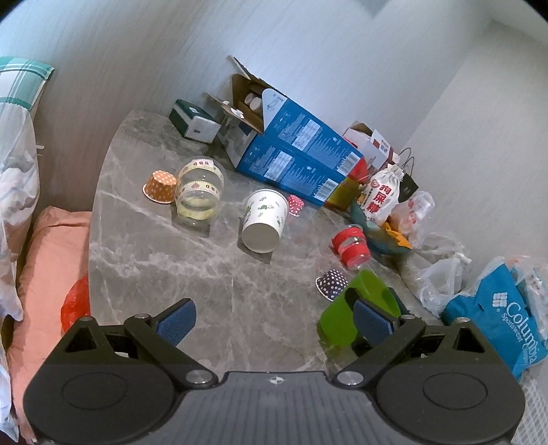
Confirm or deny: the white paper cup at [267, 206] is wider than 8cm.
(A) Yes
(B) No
(B)
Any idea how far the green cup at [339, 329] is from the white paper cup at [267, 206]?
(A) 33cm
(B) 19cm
(B)
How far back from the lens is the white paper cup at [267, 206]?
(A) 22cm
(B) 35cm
(B)
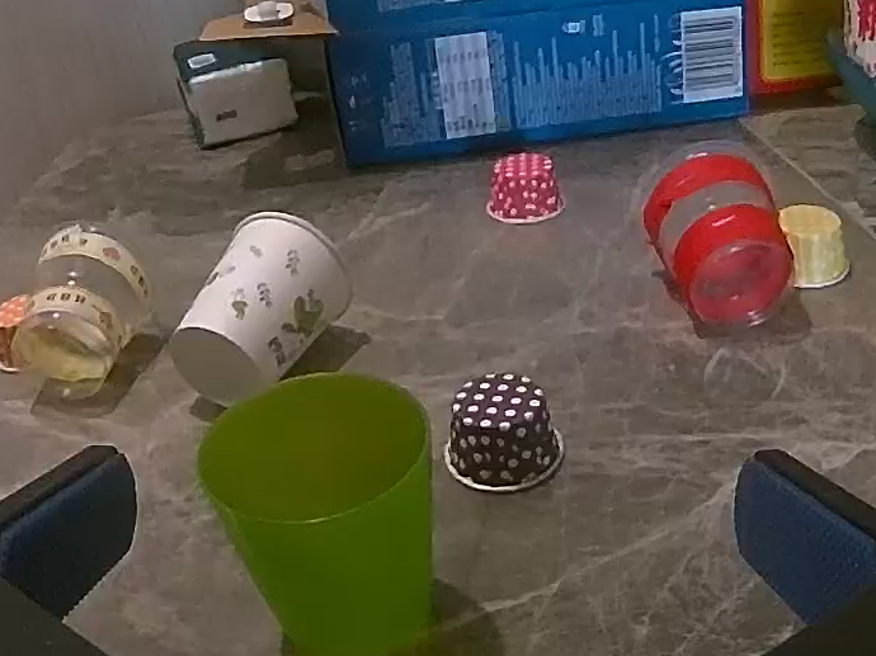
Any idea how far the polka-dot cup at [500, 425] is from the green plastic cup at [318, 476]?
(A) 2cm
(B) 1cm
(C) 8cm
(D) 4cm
(C)
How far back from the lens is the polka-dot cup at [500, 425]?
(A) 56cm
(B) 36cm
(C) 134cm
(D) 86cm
(B)
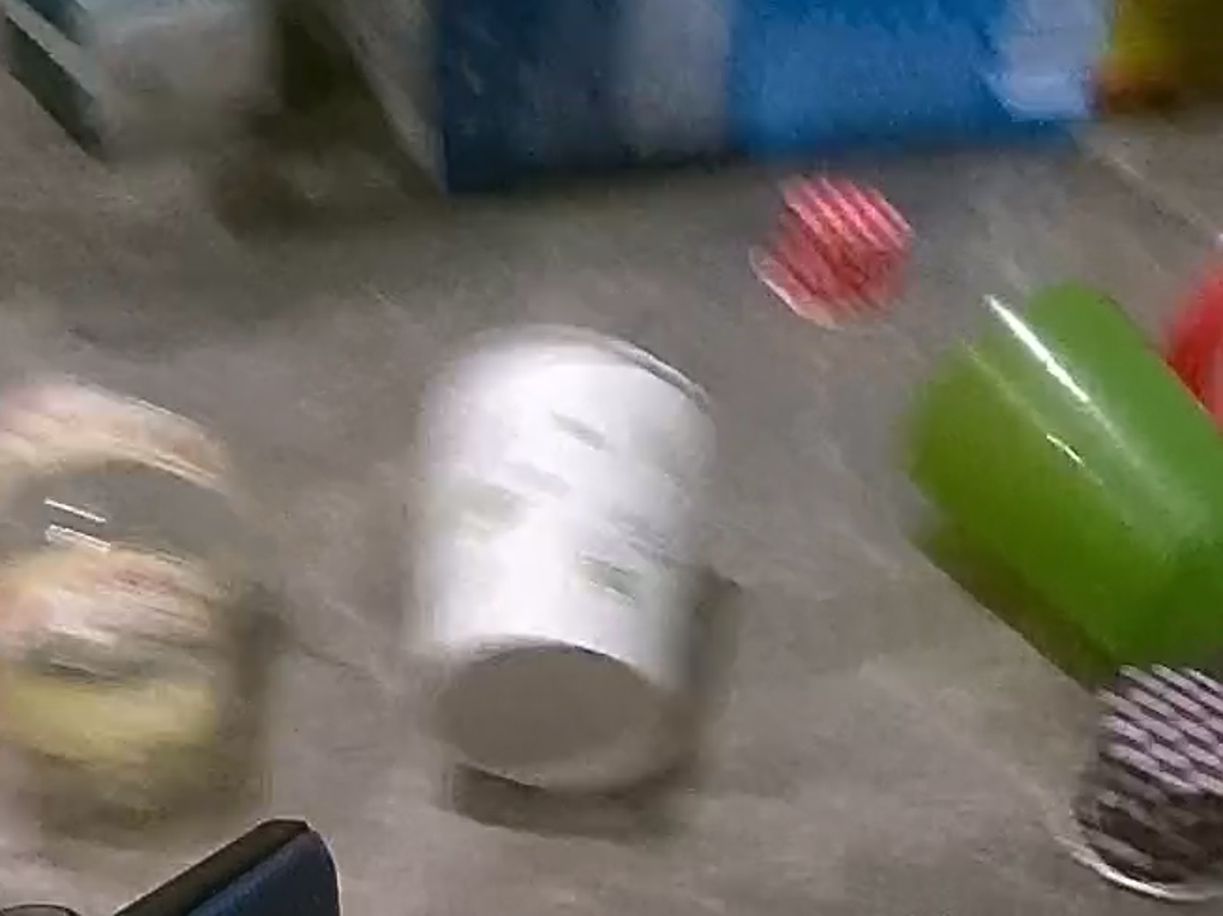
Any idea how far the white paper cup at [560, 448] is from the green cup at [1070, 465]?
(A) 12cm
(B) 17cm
(A)
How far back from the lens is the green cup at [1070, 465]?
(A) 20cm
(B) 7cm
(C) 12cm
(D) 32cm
(D)
